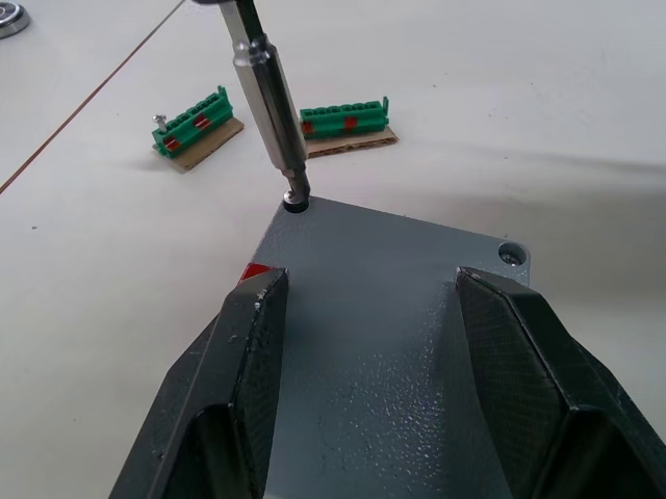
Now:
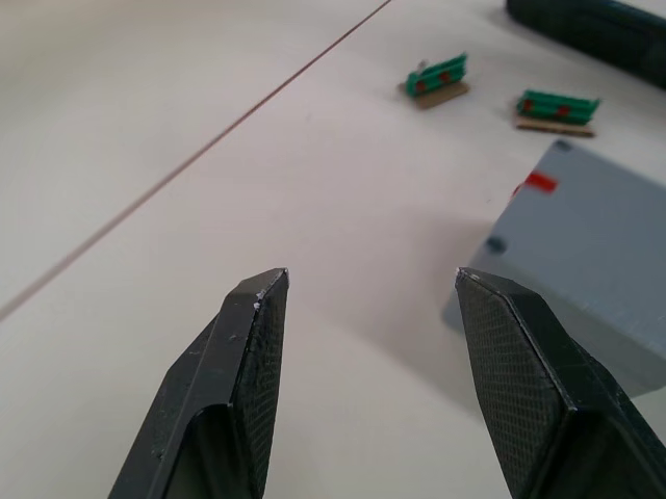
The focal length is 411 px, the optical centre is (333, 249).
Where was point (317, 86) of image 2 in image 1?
[51, 177]
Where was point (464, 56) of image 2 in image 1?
[222, 90]
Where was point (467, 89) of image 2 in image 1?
[242, 127]
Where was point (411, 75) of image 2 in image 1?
[156, 134]
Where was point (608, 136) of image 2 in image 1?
[411, 137]
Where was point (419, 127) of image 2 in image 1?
[185, 194]
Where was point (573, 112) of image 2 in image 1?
[363, 121]
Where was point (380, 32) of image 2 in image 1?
[135, 82]
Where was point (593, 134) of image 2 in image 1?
[395, 139]
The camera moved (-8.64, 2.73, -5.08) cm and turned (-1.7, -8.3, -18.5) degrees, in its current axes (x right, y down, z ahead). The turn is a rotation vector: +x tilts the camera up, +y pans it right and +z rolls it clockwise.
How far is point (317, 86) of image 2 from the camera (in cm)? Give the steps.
Same point in image 1: (51, 177)
Lens distortion: small
With the camera's turn undone = (51, 177) rotated by (1.7, 8.3, 18.5) degrees = (164, 100)
Disparity in x = 164 - 317 = -153 px
Pixels from centre = 164 - 333 = -169 px
Depth = (focal length * move right - pixels from centre * move ahead) / disparity = (411 * (-8.64) - (-169) * (-5.08)) / (-153) = (-3551.04 - 858.52) / (-153) = -4409.56 / (-153) = 28.8 cm
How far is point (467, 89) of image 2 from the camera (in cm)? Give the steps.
Same point in image 1: (242, 127)
Lens distortion: small
With the camera's turn undone = (242, 127) rotated by (1.7, 8.3, 18.5) degrees = (346, 103)
Disparity in x = 346 - 467 = -121 px
Pixels from centre = 346 - 333 = 13 px
Depth = (focal length * move right - pixels from centre * move ahead) / disparity = (411 * (-8.64) - 13 * (-5.08)) / (-121) = (-3551.04 - (-66.04)) / (-121) = -3485 / (-121) = 28.8 cm
